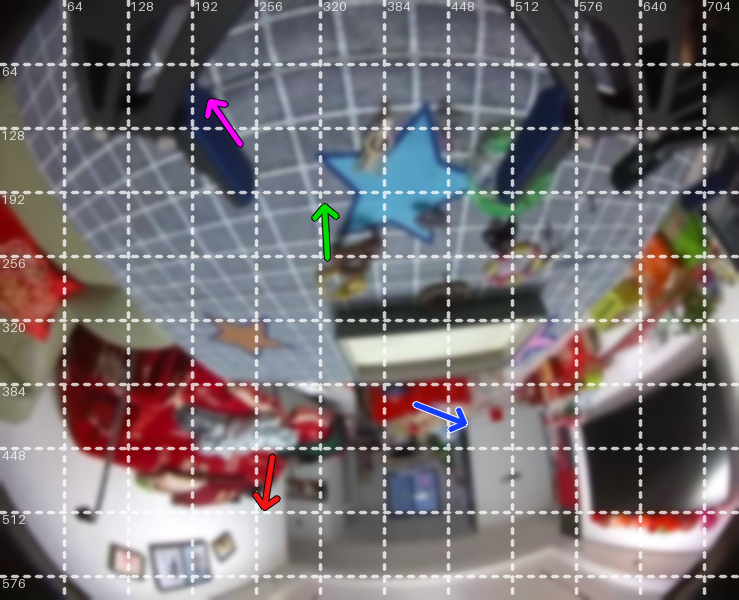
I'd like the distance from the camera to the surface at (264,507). 235.0 centimetres
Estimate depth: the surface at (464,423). 118.7 centimetres
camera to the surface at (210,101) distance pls 6.1 centimetres
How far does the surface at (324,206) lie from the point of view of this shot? 23.1 centimetres
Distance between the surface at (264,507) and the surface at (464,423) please 284.8 centimetres
